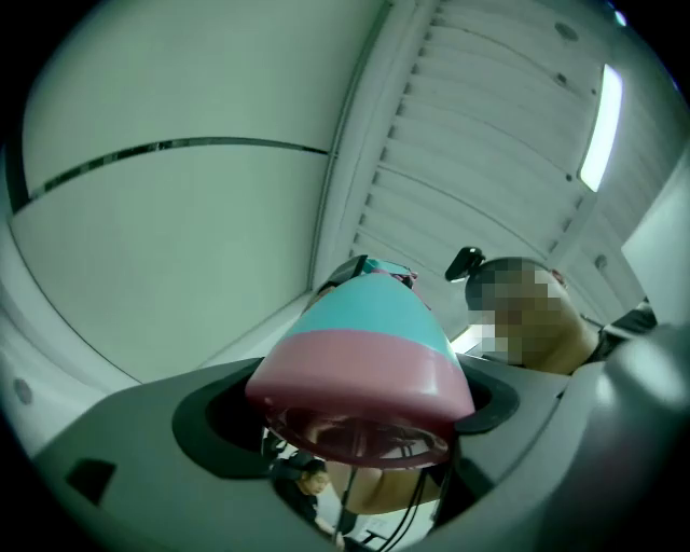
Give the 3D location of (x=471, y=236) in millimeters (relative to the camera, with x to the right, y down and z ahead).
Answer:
(1124, -363, 1285)

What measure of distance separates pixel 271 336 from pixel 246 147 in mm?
1867

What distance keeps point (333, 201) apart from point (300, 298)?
139.5cm

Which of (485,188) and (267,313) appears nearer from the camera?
(485,188)

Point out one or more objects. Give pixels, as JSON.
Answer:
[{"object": "pink base band", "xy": [356, 372]}]

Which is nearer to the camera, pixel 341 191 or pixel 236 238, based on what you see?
pixel 236 238

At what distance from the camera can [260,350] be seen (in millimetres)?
1696

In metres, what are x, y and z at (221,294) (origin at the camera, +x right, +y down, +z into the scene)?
(-1.078, 0.161, 1.147)

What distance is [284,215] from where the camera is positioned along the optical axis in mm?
1304

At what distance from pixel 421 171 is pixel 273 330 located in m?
2.330

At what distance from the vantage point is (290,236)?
151.1cm

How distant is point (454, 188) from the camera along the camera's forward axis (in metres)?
1.205

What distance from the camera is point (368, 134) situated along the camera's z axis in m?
1.176

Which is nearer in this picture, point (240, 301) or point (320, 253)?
point (240, 301)

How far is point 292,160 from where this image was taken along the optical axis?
3.434 ft

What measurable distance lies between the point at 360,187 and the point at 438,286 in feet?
4.421

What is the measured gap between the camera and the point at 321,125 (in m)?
1.025

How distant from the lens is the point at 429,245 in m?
1.548
